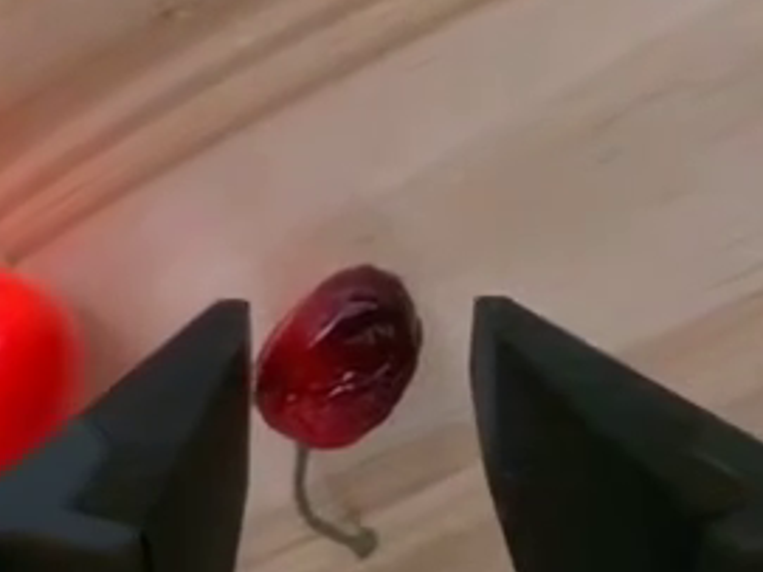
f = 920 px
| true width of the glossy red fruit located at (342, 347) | 0.9in. |
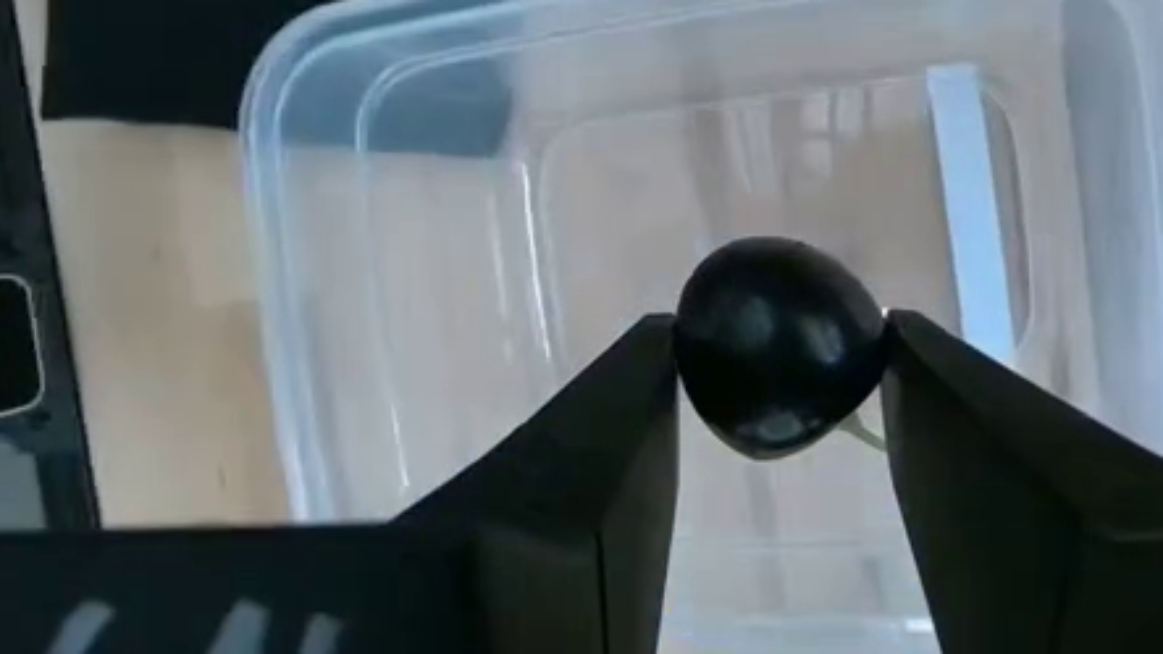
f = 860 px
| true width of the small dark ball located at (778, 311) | 1.0in. |
